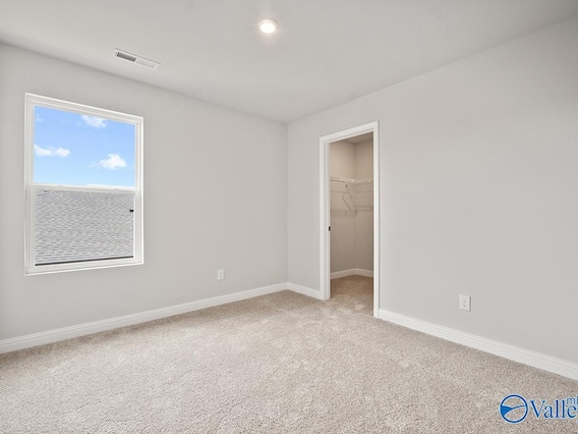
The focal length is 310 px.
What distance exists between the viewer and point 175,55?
2629mm

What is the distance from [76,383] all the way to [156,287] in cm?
130

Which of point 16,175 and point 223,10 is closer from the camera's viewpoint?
point 223,10

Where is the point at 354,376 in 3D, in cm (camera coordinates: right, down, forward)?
(45, 110, 215)

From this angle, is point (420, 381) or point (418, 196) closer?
point (420, 381)

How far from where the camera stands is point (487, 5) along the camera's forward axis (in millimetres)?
2026

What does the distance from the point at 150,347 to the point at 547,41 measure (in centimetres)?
386

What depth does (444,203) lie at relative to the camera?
285 centimetres

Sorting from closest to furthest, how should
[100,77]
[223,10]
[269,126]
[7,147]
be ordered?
[223,10], [7,147], [100,77], [269,126]

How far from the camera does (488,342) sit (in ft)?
8.34

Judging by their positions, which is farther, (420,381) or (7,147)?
(7,147)

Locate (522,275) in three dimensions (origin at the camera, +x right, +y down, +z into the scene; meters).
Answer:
(1.78, 0.45, 2.39)

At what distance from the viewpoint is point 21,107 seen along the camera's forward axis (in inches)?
99.1

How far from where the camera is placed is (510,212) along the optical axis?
2.44 metres

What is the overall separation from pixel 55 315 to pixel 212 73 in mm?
2607

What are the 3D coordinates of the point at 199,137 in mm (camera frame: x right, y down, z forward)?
(-1052, -942, 3632)

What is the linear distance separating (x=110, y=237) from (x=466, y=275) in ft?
11.0

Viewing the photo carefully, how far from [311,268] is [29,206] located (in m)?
3.11

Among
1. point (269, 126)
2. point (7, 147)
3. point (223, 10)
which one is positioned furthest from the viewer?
point (269, 126)

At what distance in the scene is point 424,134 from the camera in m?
2.98

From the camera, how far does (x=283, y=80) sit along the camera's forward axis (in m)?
3.14

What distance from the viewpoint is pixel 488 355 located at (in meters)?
2.49

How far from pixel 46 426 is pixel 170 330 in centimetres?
134
